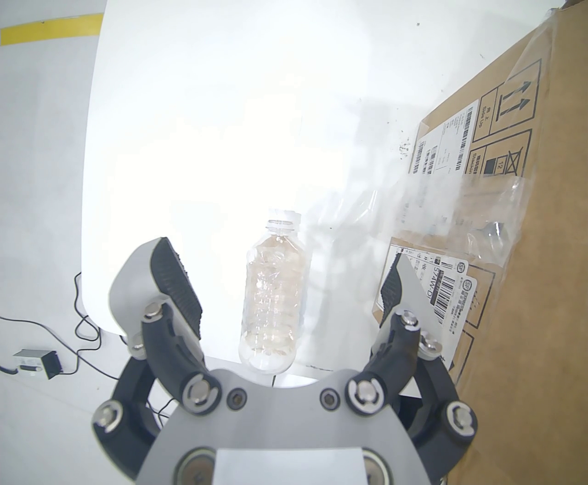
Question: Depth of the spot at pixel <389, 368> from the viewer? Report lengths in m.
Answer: 0.07 m

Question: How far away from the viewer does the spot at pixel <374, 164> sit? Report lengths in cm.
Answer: 25 cm

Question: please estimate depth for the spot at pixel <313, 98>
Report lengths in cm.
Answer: 25 cm

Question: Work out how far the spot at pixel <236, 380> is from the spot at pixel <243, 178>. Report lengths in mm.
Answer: 241 mm

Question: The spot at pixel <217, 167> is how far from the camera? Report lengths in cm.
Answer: 27 cm

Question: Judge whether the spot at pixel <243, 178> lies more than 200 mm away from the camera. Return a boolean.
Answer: True

